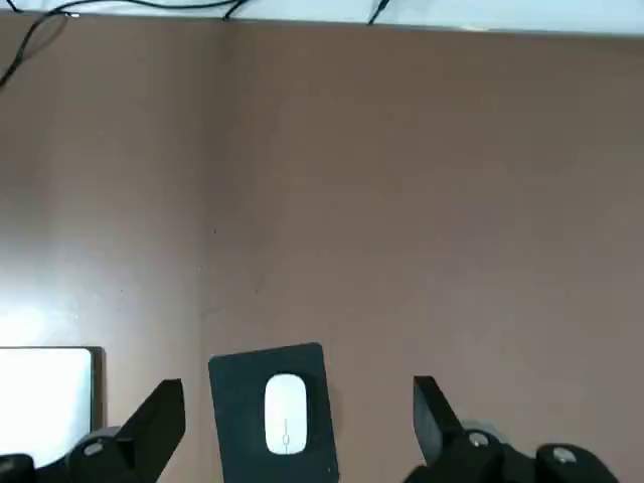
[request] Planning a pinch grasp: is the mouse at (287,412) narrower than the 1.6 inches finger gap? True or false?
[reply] false
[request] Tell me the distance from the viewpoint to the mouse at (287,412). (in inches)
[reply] 20.3
